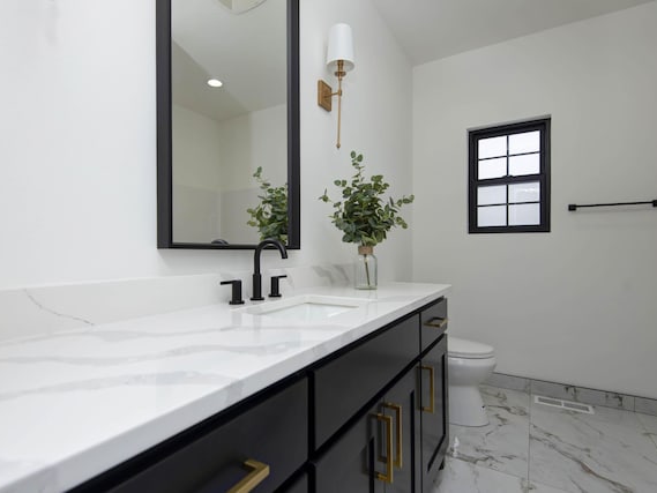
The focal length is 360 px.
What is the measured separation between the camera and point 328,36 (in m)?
1.82

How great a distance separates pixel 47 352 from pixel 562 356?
2.85 m

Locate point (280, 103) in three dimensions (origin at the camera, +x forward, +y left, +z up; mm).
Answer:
(1465, 199, 585)

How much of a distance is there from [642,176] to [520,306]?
1096 millimetres

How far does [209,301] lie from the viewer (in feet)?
3.65

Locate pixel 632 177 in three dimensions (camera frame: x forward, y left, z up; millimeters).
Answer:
(2301, -1911, 437)

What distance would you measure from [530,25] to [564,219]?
1.35 meters

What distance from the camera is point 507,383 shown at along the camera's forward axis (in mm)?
2624

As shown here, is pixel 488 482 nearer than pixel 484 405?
Yes

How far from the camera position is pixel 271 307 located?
3.84 ft

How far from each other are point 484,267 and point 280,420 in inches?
99.2

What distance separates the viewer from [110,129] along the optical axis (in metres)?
0.87

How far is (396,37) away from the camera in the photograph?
8.68 ft

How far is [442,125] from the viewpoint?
2.90 meters

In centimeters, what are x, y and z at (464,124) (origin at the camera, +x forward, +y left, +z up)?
(281, -105, 95)

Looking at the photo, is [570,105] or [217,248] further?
[570,105]

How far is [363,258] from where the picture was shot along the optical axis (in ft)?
5.45

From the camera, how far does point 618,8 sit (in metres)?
2.32

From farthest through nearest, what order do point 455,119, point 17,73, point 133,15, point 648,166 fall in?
point 455,119, point 648,166, point 133,15, point 17,73

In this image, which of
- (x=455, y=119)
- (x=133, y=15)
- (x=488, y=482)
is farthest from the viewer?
(x=455, y=119)

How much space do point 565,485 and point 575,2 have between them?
2683 mm

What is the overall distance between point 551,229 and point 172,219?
2.50 meters

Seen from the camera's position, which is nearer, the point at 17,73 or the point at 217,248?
the point at 17,73
